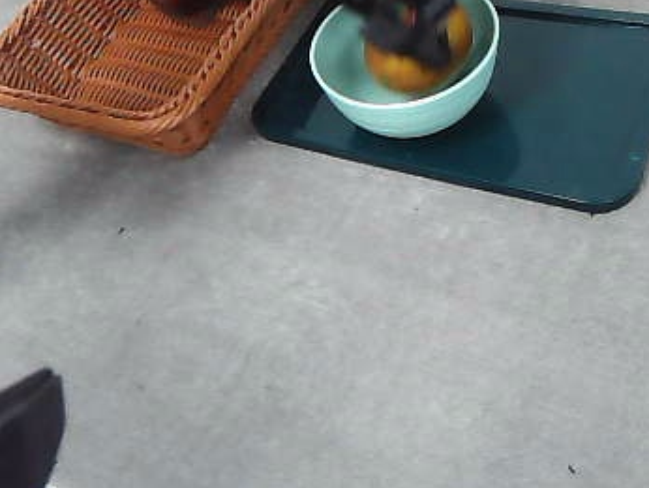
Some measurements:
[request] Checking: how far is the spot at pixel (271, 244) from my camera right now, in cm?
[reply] 52.7
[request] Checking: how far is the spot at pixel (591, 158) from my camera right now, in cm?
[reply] 49.5
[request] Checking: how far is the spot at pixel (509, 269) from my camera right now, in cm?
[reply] 47.2
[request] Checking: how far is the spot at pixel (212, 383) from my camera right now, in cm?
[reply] 47.9
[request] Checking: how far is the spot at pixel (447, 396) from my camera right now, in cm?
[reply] 43.8
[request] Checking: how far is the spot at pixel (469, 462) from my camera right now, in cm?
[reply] 41.6
